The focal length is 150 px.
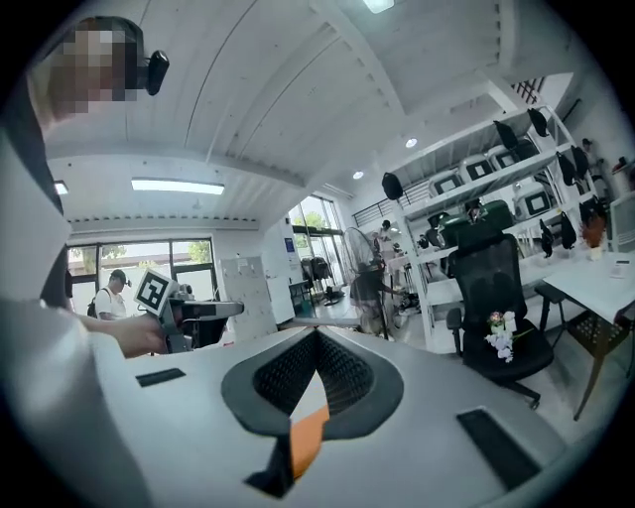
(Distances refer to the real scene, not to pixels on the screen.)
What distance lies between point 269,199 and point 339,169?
5.499 ft

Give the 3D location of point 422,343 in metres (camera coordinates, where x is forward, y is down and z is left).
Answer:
(1.376, 1.078, -1.288)

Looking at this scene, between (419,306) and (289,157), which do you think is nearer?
(419,306)

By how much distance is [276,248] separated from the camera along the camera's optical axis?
4.246m

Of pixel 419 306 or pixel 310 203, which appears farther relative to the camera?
pixel 310 203

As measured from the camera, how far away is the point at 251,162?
189.9cm

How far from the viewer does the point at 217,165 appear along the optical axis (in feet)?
5.011

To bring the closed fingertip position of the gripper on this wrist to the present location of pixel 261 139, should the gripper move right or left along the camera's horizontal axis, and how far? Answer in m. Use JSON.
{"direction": "left", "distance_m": 0.663}

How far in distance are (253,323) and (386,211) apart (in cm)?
728.1

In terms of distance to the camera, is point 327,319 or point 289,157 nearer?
point 289,157

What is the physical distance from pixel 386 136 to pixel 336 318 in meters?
3.000

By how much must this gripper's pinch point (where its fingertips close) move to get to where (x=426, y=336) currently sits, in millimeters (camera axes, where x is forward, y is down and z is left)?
(941, 701, -1018)

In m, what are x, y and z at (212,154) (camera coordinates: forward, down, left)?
(1.500, -1.283, 1.307)

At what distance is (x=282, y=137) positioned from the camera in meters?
1.647

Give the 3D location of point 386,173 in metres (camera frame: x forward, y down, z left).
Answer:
(1.178, -0.727, -0.659)

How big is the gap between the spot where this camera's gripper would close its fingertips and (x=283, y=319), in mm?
3539

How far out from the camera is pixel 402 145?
4.515 metres

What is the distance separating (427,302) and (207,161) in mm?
2754

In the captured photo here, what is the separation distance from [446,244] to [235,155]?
261.2 centimetres

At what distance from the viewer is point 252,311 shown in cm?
283.4

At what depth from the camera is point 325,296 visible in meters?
4.523

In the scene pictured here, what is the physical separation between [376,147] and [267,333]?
3.931m

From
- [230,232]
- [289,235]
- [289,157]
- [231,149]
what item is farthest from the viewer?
[289,235]

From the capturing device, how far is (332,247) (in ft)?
22.004

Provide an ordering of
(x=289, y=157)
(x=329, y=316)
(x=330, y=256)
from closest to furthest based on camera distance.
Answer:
(x=289, y=157), (x=329, y=316), (x=330, y=256)

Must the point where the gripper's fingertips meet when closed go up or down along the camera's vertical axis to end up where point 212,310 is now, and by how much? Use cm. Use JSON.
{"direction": "down", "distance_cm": 4.4}

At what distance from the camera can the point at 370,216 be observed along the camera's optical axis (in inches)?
294.40
